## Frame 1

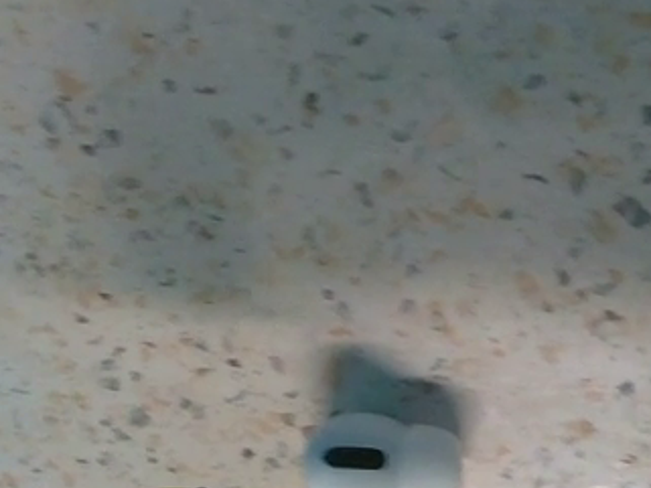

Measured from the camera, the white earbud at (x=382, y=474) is 10.7 centimetres away.
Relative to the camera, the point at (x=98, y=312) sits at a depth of 12.9 centimetres.
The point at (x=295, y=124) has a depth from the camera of 10.9 centimetres.
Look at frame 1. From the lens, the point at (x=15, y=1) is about 11.8 centimetres away.
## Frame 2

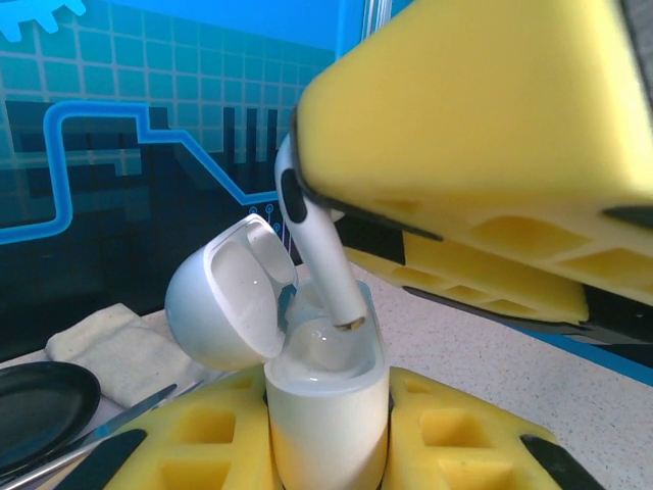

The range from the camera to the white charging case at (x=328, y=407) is 5.7 centimetres.
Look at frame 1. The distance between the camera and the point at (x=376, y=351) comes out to 11.5 centimetres.
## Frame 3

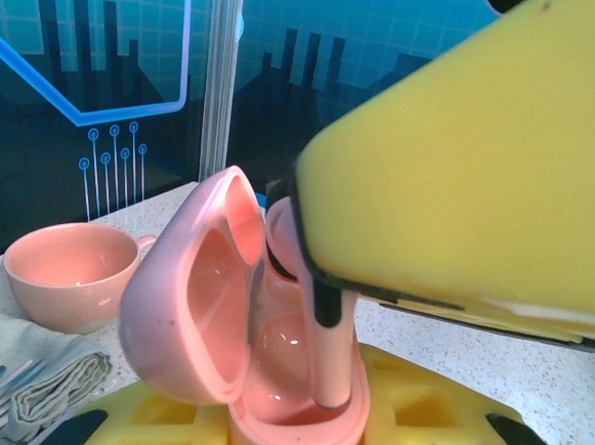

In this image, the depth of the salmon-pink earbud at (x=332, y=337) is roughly 5.3 centimetres.
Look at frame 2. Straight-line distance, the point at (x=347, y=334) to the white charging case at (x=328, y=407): 1.3 centimetres.
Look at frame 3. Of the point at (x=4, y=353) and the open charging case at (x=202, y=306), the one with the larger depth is the point at (x=4, y=353).
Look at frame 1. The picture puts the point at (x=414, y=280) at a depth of 11.0 centimetres.
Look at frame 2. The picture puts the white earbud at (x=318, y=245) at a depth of 5.6 centimetres.
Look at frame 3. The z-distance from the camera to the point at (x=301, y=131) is 71.7 centimetres.
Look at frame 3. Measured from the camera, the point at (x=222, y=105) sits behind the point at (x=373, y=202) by 70.2 centimetres.
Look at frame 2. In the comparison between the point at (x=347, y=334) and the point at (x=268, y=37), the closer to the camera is the point at (x=347, y=334).
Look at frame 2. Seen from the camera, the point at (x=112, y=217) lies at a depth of 51.3 centimetres.
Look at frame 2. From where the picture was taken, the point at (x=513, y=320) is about 9.1 centimetres away.
